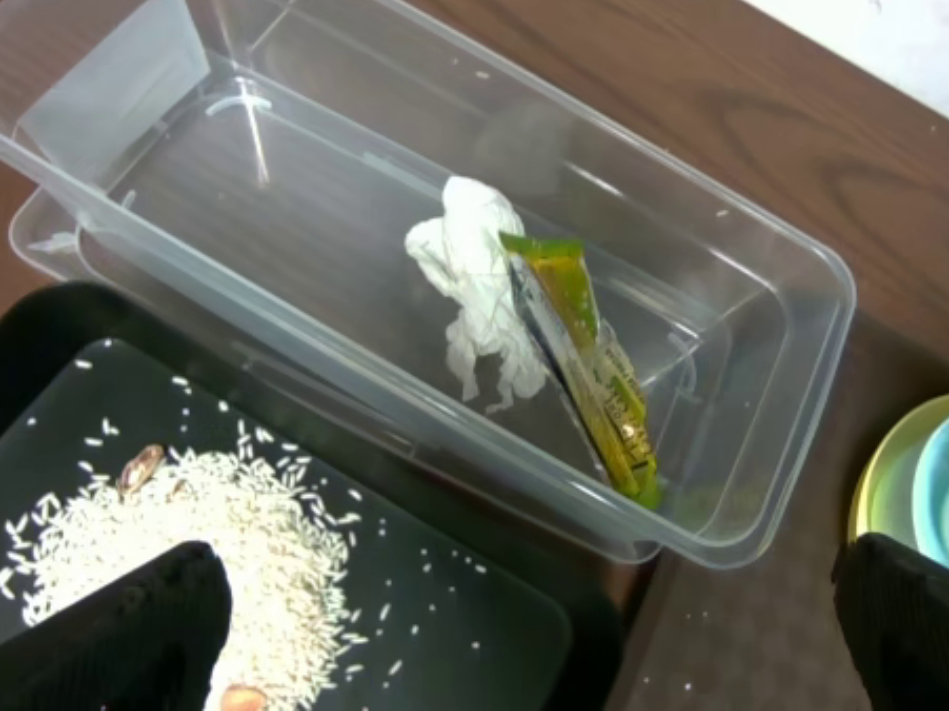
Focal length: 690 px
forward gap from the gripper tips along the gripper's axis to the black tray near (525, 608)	14.3 centimetres
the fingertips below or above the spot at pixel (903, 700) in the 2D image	above
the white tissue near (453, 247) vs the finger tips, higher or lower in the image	higher
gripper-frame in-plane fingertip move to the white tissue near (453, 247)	left: 3.3 centimetres; down: 3.0 centimetres
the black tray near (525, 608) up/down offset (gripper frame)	down: 16.6 centimetres
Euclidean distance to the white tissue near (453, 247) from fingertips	23.1 centimetres
